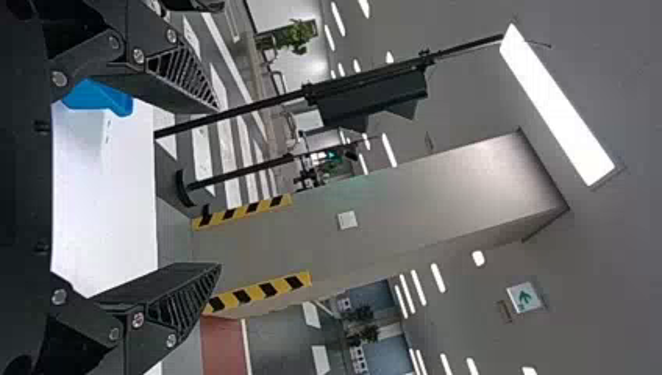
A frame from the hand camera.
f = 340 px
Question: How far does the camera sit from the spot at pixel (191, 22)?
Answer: The z-distance from the camera to the spot at pixel (191, 22) is 419.3 centimeters.

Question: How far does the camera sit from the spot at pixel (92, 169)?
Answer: The z-distance from the camera to the spot at pixel (92, 169) is 51.2 centimeters.

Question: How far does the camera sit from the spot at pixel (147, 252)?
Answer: The z-distance from the camera to the spot at pixel (147, 252) is 59.6 centimeters.

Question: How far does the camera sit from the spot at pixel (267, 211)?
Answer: The z-distance from the camera to the spot at pixel (267, 211) is 259.4 centimeters.

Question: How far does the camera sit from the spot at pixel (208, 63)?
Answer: The z-distance from the camera to the spot at pixel (208, 63) is 449.9 centimeters.

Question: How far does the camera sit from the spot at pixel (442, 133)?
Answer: The z-distance from the camera to the spot at pixel (442, 133) is 427.1 centimeters.

